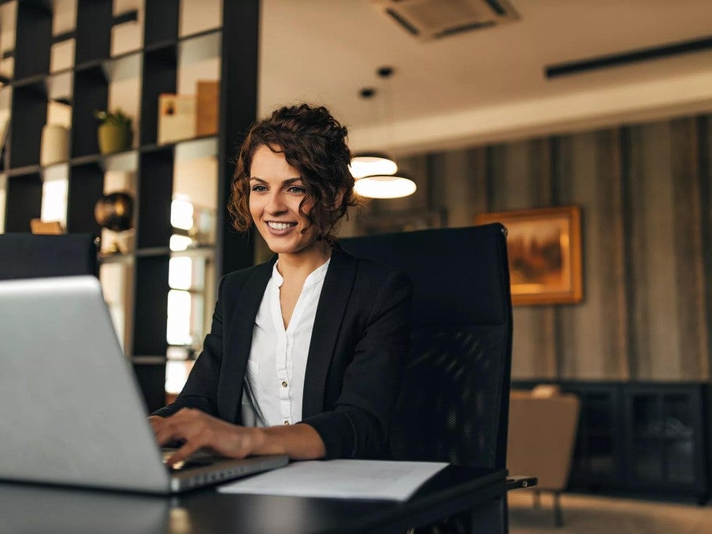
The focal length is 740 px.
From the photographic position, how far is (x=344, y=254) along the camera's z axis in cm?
139

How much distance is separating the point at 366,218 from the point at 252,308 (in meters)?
5.56

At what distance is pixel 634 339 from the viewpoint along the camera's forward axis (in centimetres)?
573

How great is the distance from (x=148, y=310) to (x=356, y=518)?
9.09 feet

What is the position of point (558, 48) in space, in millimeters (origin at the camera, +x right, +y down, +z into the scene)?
(1339, -1445, 4870)

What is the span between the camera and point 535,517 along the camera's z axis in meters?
4.41

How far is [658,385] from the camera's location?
5.28 meters

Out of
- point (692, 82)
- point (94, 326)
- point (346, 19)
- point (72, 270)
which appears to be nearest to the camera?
point (94, 326)

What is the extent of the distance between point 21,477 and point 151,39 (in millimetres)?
2838

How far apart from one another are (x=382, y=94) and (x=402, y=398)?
4603 mm

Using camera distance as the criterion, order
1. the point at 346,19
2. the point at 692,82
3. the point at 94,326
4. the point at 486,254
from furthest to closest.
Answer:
the point at 692,82
the point at 346,19
the point at 486,254
the point at 94,326

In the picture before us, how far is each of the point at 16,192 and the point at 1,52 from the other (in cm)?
173

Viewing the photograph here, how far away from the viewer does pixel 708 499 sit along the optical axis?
5174mm

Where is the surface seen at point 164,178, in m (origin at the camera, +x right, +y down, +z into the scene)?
(-0.87, -0.40, 3.34)

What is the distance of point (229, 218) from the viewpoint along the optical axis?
283 centimetres

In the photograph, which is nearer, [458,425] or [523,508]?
[458,425]

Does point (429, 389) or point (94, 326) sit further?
point (429, 389)

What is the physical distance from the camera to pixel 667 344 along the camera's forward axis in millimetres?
5625

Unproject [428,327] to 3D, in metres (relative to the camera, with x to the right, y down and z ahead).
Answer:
(0.15, 0.12, 1.47)

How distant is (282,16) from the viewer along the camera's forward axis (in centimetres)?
437

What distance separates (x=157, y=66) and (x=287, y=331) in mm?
2397

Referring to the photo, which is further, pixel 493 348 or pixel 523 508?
pixel 523 508

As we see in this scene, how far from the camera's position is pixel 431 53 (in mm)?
4913
